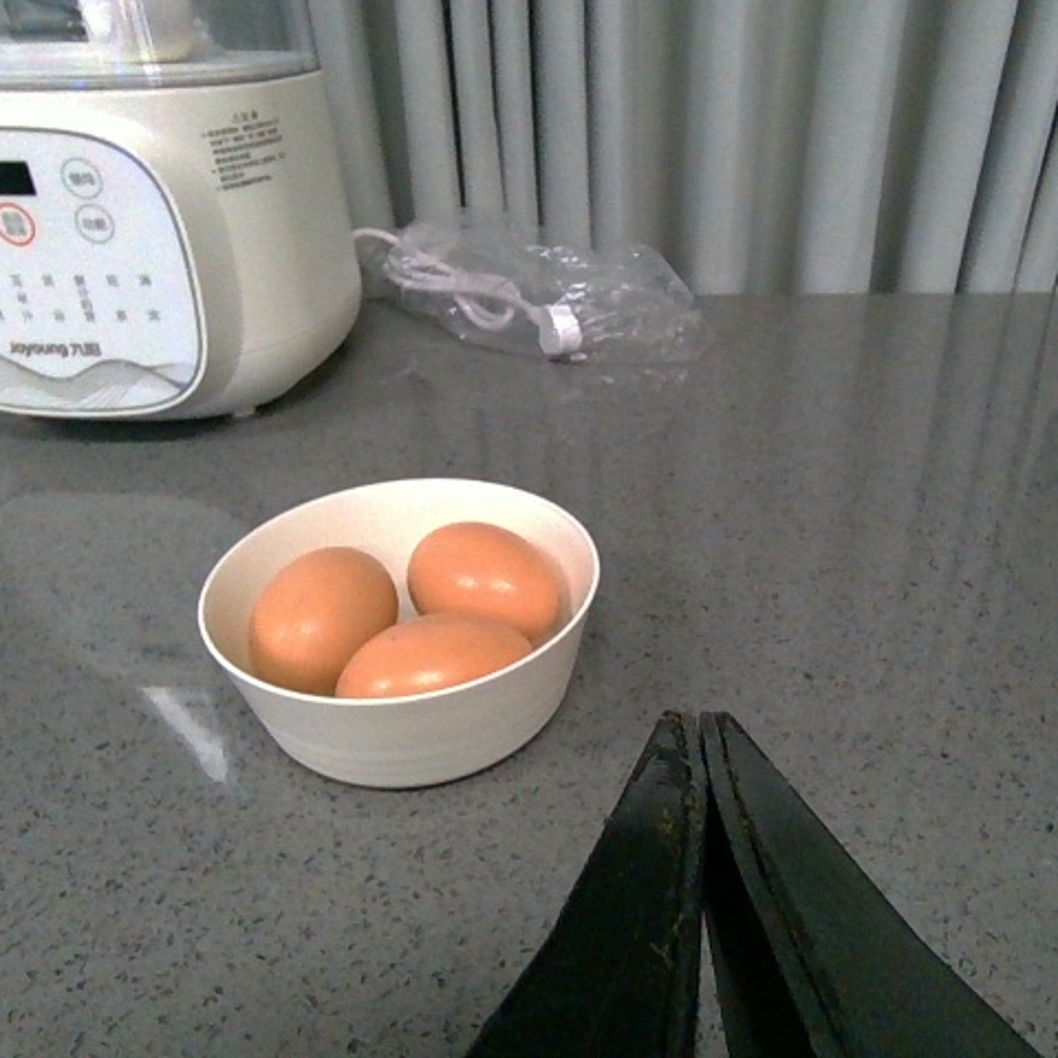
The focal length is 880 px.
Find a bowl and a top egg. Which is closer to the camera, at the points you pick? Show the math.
Bowl: pixel (422, 739), depth ≈ 22.6 cm
Top egg: pixel (472, 567), depth ≈ 27.5 cm
Compare the depths: 22.6 < 27.5
Closer: bowl
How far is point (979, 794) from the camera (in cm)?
24.6
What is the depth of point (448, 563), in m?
0.277
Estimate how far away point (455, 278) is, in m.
0.603
